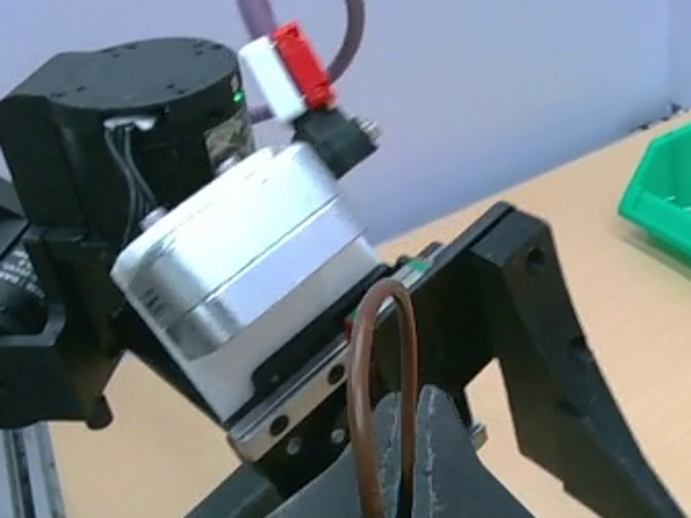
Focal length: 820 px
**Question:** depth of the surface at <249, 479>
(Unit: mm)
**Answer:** Roughly 186 mm.

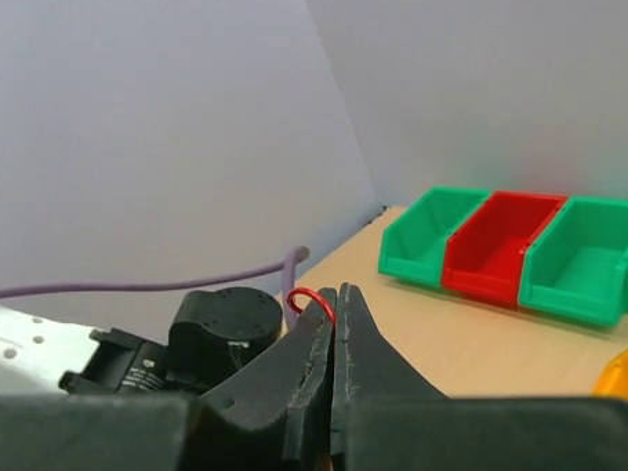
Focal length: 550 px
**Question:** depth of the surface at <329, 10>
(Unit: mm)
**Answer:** Roughly 923 mm.

